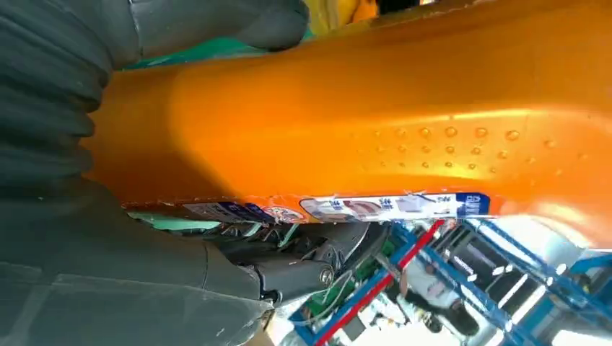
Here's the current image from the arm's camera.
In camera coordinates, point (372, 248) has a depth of 102.2 cm.
